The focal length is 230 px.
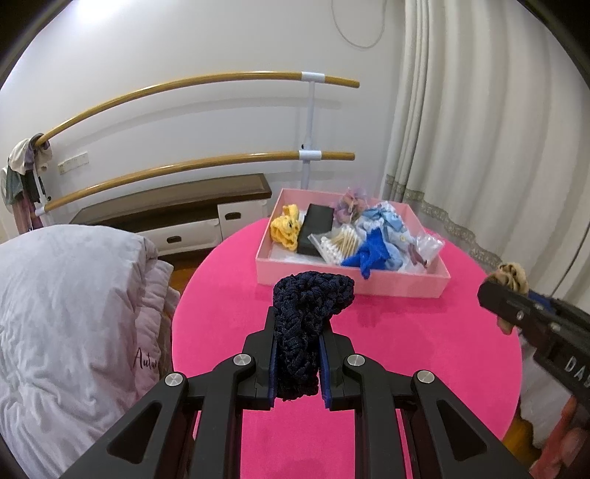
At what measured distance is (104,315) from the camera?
34.5 centimetres

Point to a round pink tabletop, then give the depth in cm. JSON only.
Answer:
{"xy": [229, 294], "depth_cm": 35.0}

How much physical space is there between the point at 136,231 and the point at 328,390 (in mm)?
1528

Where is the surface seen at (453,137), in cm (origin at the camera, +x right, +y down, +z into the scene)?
(87.2, -65.7, 92.9)

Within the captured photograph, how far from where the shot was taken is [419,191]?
4.472 ft

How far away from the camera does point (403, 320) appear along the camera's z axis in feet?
1.023

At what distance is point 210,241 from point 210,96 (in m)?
0.939

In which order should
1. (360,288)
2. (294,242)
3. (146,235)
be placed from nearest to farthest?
(360,288), (294,242), (146,235)

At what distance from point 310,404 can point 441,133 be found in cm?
140.6

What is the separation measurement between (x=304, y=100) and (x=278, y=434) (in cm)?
160.8

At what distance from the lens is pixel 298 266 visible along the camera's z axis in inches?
13.81

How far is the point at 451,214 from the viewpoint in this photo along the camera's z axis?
43.52 inches

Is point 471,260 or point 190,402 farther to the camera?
point 471,260

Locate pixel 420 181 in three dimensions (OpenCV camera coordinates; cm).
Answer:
(82.4, -49.9, 131.7)

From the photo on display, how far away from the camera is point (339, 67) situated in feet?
3.698

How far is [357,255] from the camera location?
13.63 inches

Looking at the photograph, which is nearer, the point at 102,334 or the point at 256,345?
the point at 256,345

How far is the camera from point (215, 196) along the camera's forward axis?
126.1 centimetres

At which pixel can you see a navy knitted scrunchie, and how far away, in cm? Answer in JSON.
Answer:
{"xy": [305, 306], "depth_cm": 10.6}
